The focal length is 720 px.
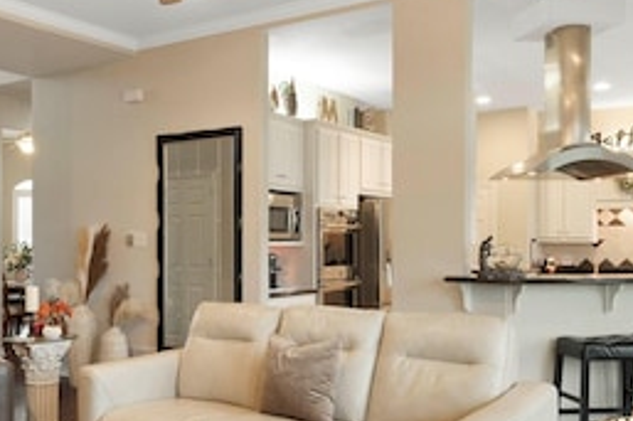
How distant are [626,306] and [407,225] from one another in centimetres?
141

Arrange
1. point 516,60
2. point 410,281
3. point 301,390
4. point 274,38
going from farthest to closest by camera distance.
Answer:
1. point 516,60
2. point 274,38
3. point 410,281
4. point 301,390

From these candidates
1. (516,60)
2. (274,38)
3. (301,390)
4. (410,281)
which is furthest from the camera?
(516,60)

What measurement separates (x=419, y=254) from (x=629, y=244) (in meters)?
4.86

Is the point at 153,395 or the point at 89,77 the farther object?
the point at 89,77

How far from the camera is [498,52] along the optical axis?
618 cm

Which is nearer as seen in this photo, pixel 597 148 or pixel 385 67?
pixel 597 148

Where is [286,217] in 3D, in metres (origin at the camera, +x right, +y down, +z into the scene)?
(-0.26, 0.07, 5.85)

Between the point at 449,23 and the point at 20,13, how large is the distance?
2905 mm

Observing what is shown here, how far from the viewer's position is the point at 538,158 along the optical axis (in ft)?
16.8

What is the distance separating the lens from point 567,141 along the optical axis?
5163mm

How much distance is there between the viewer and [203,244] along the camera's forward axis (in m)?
5.50

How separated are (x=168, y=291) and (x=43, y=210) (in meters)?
1.58

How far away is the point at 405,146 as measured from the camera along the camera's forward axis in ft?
15.3

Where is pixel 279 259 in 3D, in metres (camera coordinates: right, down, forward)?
(-0.31, 0.41, 5.72)

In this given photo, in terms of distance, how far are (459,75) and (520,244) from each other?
15.5 ft

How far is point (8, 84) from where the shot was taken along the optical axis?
6.91 m

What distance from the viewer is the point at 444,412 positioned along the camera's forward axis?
2911 millimetres

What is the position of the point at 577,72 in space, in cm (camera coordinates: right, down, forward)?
(180, -95, 519)

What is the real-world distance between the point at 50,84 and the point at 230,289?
2.65 metres

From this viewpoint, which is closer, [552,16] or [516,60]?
[552,16]

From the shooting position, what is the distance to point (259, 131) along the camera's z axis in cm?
526

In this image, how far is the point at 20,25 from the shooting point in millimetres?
4999
